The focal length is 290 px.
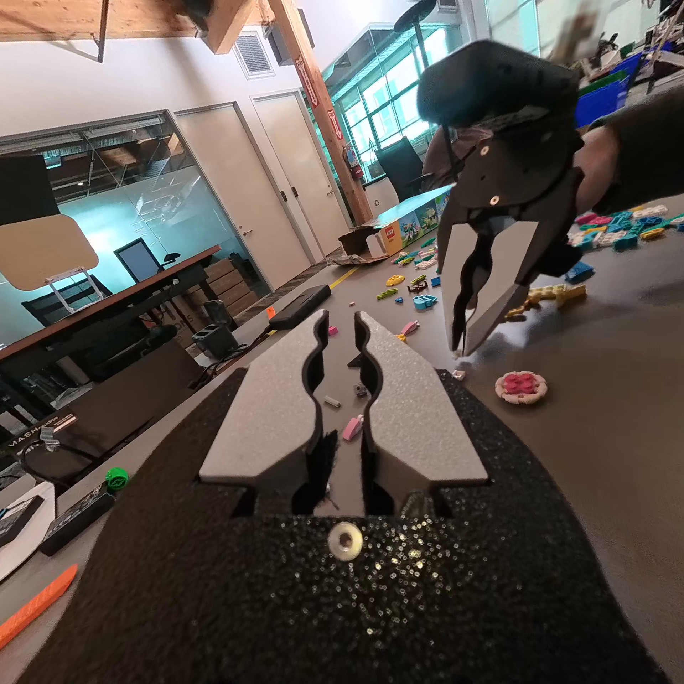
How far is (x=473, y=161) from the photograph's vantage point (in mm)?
221

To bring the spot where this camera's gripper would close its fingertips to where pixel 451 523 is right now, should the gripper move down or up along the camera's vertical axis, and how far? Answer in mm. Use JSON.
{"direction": "down", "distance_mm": 48}

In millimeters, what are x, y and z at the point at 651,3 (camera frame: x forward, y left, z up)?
(3379, -3643, 3983)

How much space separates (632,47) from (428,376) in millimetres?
5297

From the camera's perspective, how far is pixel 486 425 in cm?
7.6

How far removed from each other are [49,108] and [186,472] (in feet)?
14.37

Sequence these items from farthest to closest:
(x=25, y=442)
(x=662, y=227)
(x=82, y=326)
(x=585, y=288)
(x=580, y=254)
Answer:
1. (x=82, y=326)
2. (x=25, y=442)
3. (x=662, y=227)
4. (x=585, y=288)
5. (x=580, y=254)

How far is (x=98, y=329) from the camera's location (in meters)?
1.37

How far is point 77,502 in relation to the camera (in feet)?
0.93

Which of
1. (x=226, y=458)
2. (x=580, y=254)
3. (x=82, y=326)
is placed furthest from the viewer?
(x=82, y=326)

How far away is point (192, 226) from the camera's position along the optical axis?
365.6cm

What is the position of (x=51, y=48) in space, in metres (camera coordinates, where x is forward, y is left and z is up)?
(2.679, 2.716, 2.742)

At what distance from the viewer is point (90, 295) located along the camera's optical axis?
2118 mm

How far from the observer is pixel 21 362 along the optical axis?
1179 millimetres

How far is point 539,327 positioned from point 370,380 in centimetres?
19.8

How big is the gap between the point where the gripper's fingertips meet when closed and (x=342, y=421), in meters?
0.12

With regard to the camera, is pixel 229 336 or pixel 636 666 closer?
pixel 636 666

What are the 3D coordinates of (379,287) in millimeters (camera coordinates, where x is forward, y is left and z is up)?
(477, -62, 91)

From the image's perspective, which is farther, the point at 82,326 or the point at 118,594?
the point at 82,326

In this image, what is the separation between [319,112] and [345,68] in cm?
218.6

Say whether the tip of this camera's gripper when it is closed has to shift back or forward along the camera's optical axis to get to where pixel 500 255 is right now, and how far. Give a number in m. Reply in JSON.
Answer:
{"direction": "forward", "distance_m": 0.051}

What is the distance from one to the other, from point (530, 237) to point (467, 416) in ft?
0.55

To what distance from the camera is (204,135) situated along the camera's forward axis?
3670mm

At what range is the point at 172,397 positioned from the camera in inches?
18.14

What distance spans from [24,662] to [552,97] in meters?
0.46

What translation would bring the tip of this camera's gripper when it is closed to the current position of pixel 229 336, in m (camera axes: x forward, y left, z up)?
(0.355, 0.198, -0.005)
